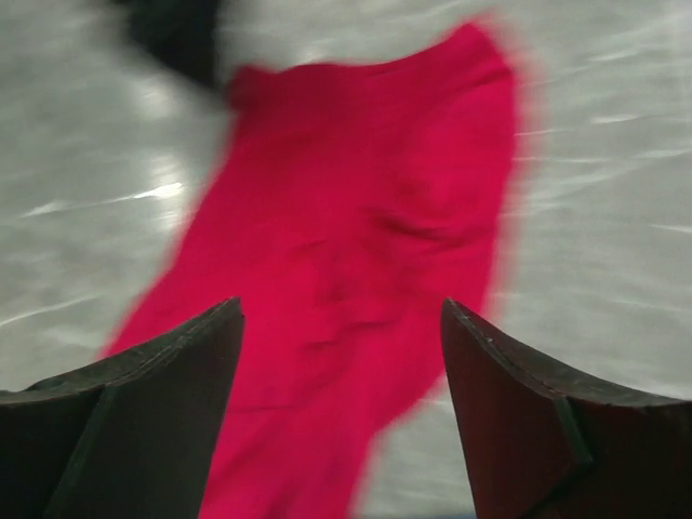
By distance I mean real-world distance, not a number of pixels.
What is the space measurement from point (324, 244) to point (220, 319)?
0.227 meters

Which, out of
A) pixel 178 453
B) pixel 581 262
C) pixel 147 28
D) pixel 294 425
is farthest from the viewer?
pixel 581 262

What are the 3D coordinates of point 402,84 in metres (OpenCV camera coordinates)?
(0.042, -0.148, 0.364)

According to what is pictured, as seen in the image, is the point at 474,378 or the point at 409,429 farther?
the point at 409,429

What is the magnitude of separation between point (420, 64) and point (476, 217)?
0.464 ft

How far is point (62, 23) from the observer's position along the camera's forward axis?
35.0 cm

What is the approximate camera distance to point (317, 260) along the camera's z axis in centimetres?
35.0

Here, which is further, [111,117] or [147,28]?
[111,117]

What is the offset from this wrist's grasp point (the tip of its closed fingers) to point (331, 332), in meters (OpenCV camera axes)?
(-0.014, 0.043, 0.199)

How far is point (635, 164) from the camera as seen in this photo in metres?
0.375

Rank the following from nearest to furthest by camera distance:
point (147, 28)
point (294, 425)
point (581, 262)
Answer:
point (147, 28)
point (294, 425)
point (581, 262)

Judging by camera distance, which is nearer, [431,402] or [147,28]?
[147,28]

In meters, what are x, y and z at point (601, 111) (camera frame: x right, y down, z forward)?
(0.221, -0.130, 0.375)

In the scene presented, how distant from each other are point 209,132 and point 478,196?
0.764 ft

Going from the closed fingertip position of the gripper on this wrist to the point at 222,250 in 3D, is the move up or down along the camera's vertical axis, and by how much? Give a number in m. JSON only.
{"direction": "up", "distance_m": 0.024}

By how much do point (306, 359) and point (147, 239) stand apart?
16.4 centimetres

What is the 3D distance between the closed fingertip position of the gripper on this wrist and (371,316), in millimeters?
206

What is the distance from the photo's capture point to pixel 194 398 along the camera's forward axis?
106 millimetres

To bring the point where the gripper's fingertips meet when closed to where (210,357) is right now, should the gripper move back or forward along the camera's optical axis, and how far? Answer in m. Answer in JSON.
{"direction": "back", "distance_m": 0.031}

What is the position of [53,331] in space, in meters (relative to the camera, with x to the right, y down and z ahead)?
(-0.244, 0.060, 0.341)

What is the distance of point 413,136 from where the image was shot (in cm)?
35.9

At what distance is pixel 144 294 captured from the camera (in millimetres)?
346

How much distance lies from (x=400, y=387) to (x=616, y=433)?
31.7 centimetres

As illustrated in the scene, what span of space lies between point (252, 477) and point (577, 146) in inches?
15.33

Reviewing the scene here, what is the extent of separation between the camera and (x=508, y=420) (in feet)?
0.273

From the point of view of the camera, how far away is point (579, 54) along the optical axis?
0.376 metres

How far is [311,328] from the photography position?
0.347 meters
